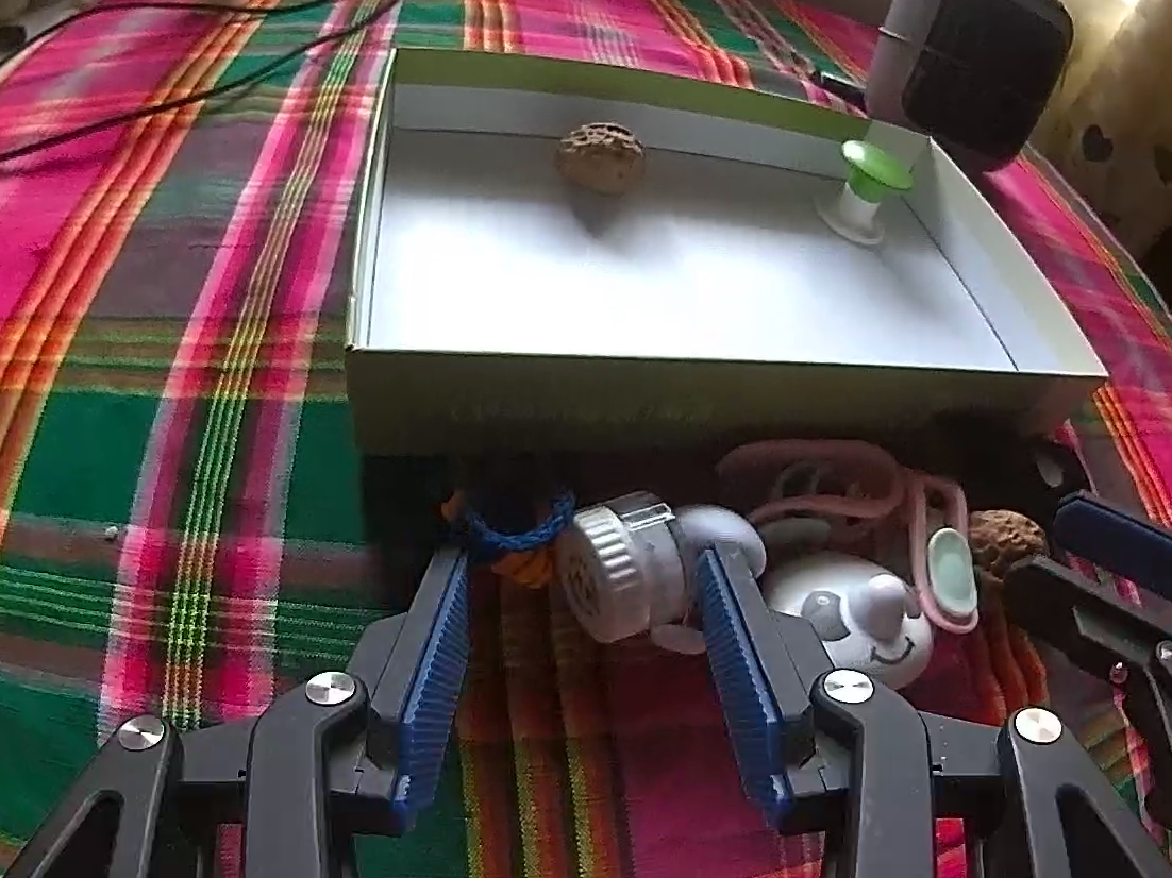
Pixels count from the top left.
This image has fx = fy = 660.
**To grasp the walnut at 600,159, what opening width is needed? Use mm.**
29 mm or so.

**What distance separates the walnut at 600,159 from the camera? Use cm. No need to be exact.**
Looks like 20 cm.

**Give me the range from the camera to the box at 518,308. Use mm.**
It's roughly 180 mm from the lens.

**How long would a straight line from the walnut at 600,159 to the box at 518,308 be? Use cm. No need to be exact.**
Around 6 cm.

